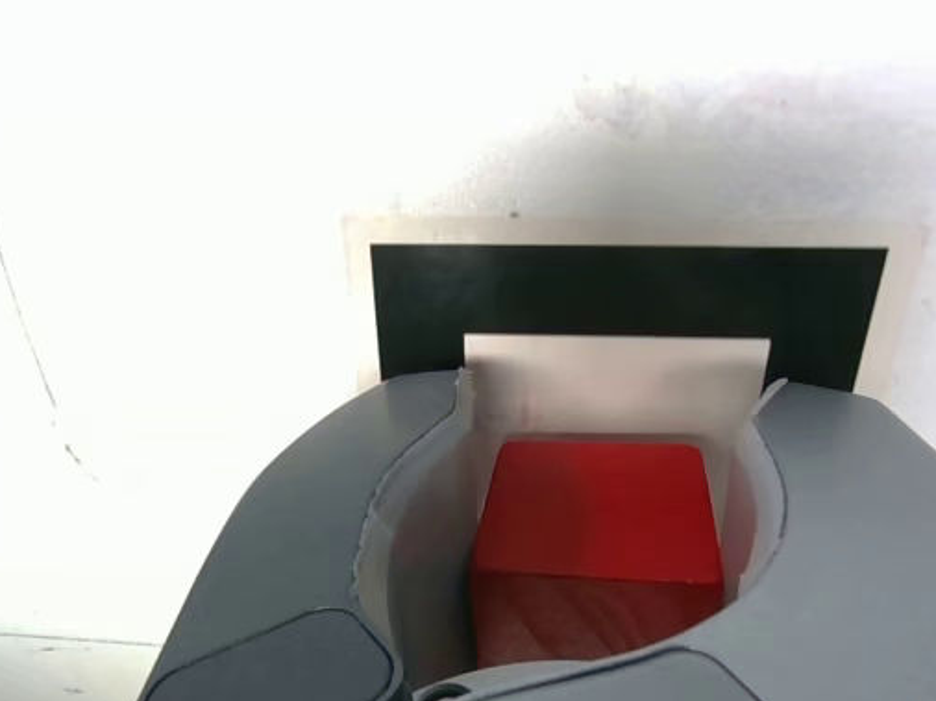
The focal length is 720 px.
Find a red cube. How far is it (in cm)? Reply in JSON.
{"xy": [594, 563], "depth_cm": 11.7}
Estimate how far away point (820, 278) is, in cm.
13.6
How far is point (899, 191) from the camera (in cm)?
12.8
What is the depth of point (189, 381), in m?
0.160
